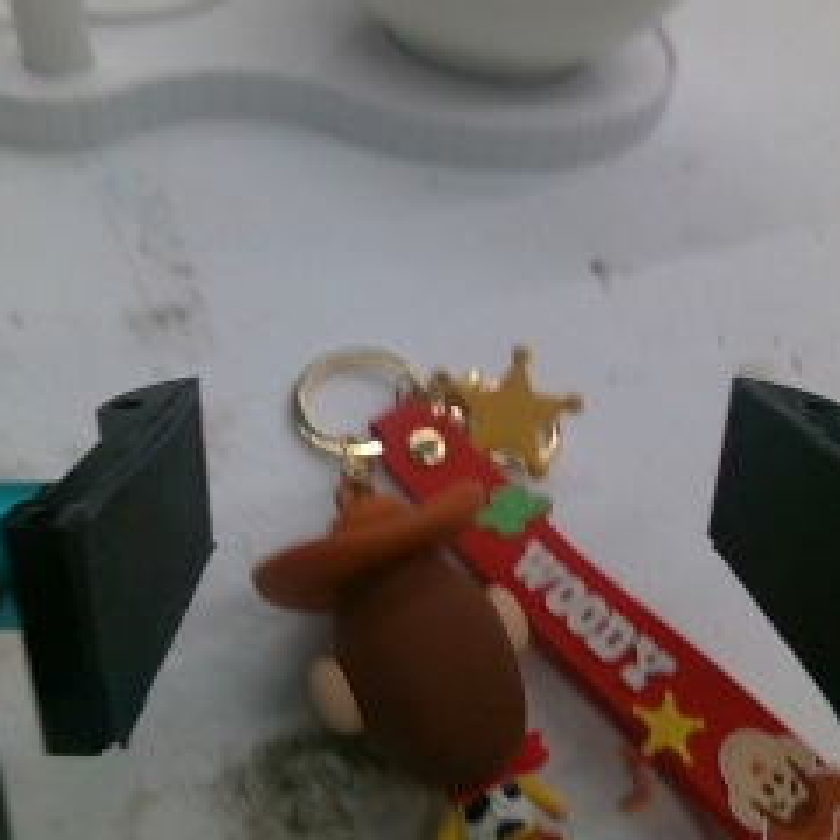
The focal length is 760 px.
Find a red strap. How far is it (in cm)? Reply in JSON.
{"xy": [691, 719], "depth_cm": 12.1}
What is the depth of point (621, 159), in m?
0.26
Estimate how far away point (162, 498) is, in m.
0.09
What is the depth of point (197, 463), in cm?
9.9
